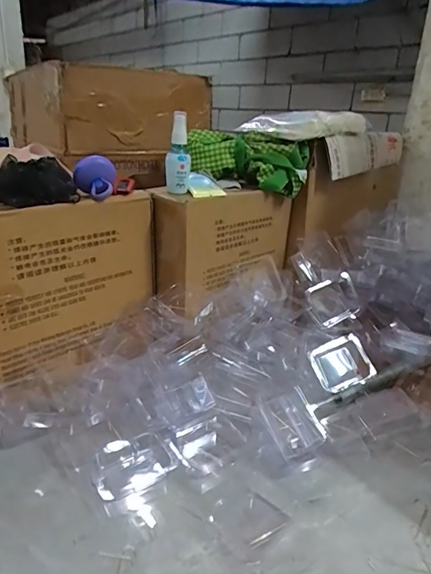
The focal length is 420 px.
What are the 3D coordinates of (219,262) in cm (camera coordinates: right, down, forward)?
(0.7, -4.2, 71.9)

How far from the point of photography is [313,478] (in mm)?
488

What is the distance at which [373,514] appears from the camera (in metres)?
0.449

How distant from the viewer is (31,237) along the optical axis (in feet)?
1.743

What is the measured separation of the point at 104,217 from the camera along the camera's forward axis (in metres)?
0.605

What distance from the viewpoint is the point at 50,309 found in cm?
58.6

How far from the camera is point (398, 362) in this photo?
26.76 inches

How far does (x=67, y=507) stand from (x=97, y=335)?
10.39 inches

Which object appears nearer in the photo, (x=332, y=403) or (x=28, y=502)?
(x=28, y=502)

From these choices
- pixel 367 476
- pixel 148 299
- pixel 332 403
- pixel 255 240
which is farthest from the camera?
pixel 255 240

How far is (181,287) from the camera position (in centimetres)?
66.5

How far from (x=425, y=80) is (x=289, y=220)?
18.78 inches

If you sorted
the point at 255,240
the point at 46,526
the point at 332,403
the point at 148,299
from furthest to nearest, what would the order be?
the point at 255,240
the point at 148,299
the point at 332,403
the point at 46,526

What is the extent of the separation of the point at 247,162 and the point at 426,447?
52.6cm

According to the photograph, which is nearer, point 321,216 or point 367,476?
point 367,476

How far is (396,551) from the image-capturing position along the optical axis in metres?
0.410

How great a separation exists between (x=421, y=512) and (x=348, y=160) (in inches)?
23.32

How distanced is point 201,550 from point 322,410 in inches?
10.22

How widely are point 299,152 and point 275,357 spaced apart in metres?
0.365

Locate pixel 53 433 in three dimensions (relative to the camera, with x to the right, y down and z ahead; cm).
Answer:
(-20.7, 18.7, 53.3)

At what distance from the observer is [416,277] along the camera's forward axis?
0.835 meters

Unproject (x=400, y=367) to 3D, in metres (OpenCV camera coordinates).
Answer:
(0.297, 0.128, 0.670)

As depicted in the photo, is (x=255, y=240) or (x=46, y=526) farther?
(x=255, y=240)
